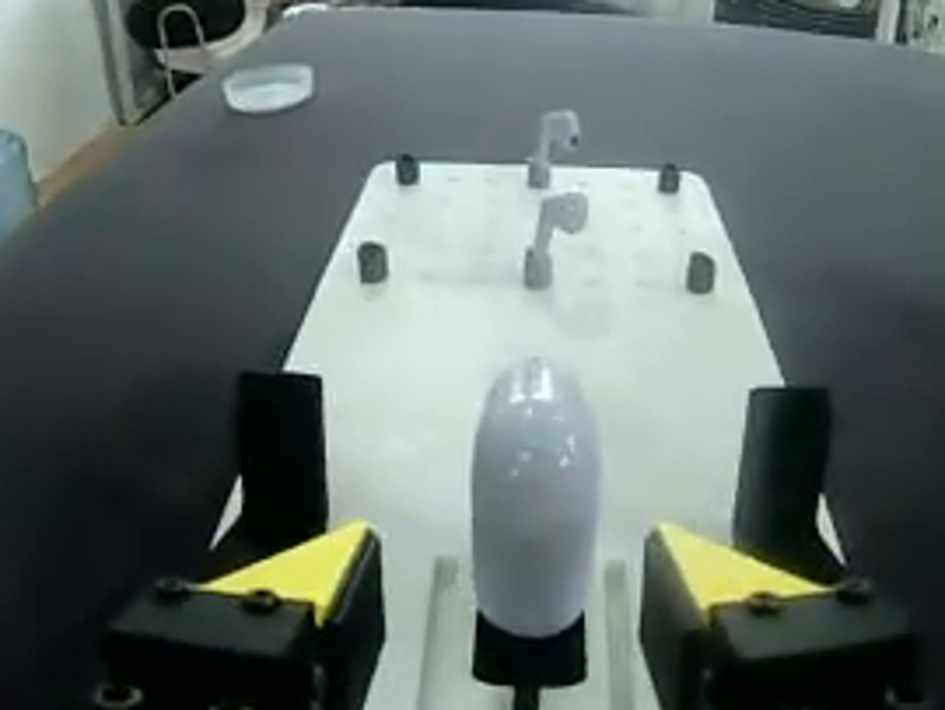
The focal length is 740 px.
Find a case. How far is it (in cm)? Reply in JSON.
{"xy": [537, 491], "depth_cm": 11.7}
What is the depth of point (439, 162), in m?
0.374
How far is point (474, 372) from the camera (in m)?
0.227
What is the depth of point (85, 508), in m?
0.178
